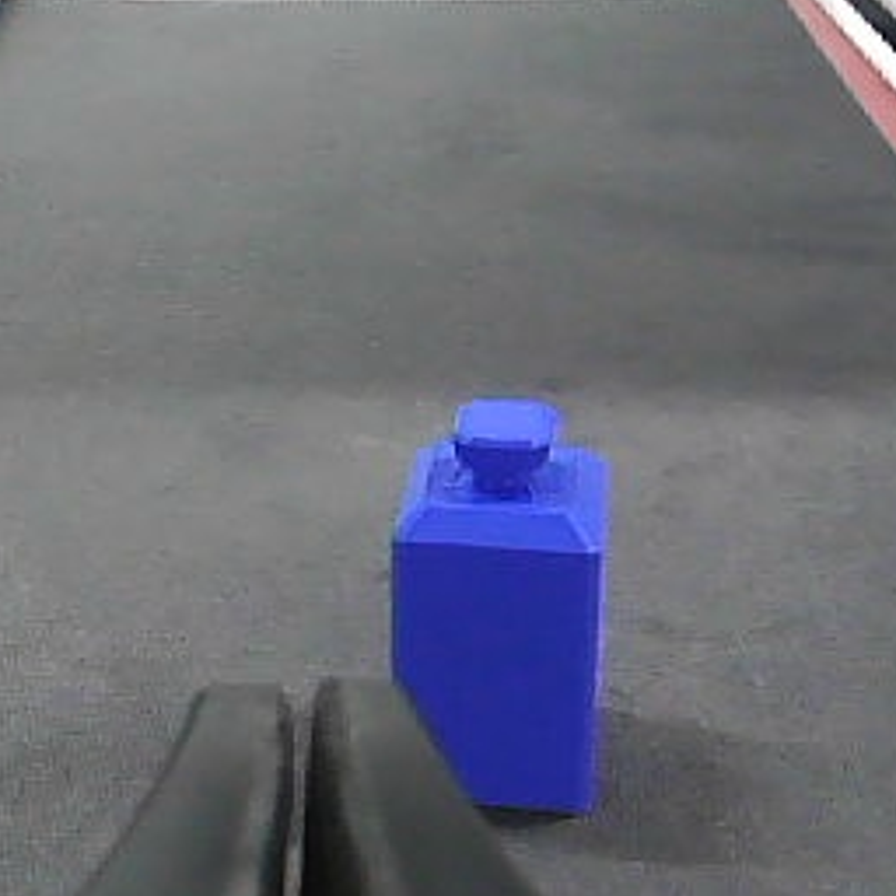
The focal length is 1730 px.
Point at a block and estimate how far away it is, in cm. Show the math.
Pixel: (505, 617)
Edge pixels: (500, 400), (500, 806)
Apparent span = 806 − 400 = 406 px
True span ≈ 9.4 cm
Distance from the camera = focal length × true span / apparent span = 1730 × 9.4 / 406 = 40.1 cm
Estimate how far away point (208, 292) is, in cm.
73.2
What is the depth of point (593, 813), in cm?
40.2
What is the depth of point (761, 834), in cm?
39.3
